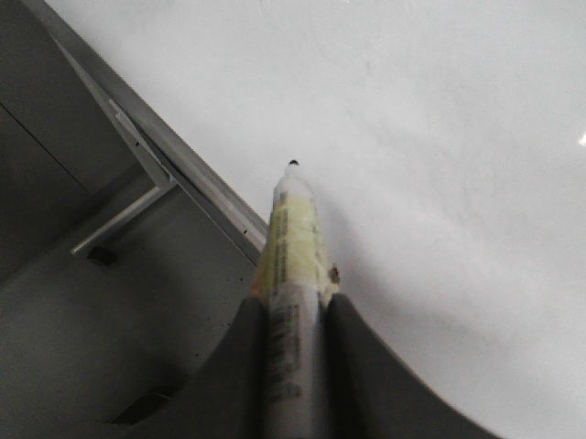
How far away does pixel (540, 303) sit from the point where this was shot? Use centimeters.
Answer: Around 20.6 cm.
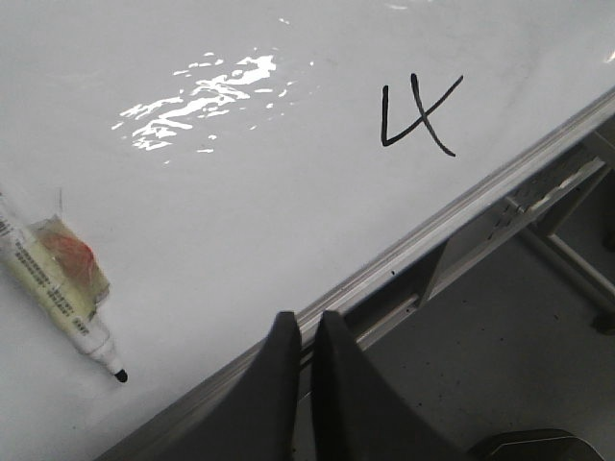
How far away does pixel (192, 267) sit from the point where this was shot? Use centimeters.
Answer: Around 25.3 cm.
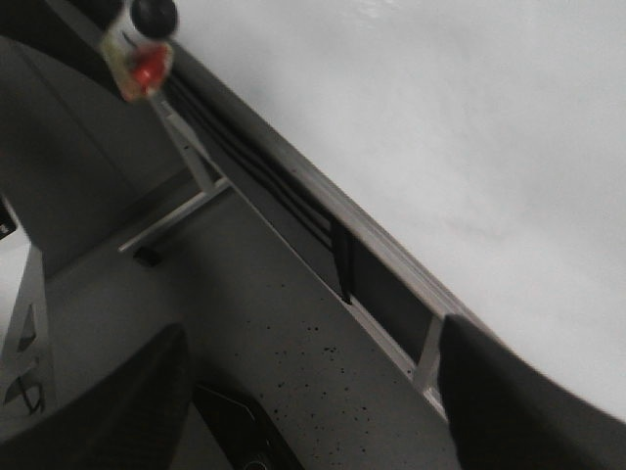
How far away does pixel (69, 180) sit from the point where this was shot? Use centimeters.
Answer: Around 115.2 cm.
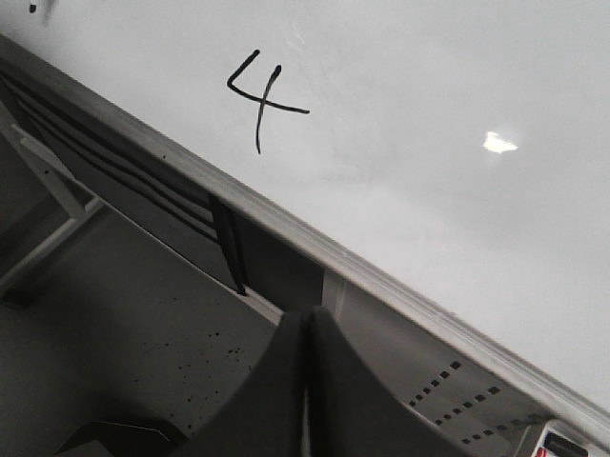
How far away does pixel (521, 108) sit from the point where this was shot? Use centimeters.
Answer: Around 25.7 cm.
